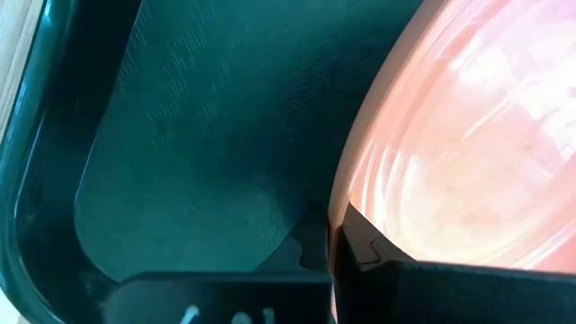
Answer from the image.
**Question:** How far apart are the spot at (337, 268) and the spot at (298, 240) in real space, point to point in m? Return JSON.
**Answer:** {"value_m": 0.016}

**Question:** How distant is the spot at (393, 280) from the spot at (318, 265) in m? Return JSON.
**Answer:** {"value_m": 0.019}

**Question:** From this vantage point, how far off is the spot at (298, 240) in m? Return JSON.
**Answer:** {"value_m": 0.072}

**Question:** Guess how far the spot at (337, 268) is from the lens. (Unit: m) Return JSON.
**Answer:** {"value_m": 0.079}

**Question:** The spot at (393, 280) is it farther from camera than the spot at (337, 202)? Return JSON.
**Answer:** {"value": false}

